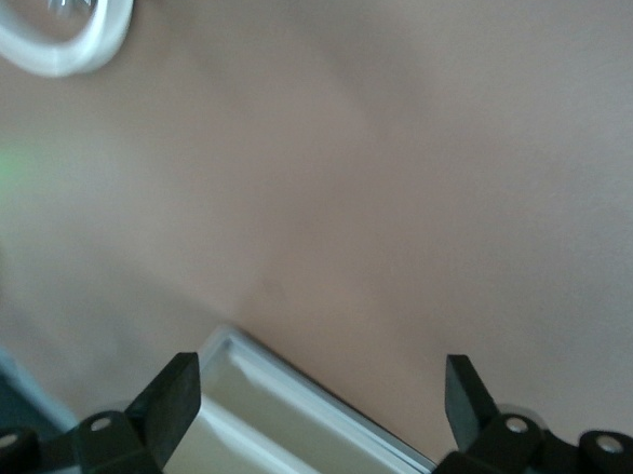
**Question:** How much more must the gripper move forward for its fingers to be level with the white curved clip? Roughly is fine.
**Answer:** 19 centimeters

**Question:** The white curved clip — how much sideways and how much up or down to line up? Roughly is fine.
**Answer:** 24 centimeters to the left, 18 centimeters up

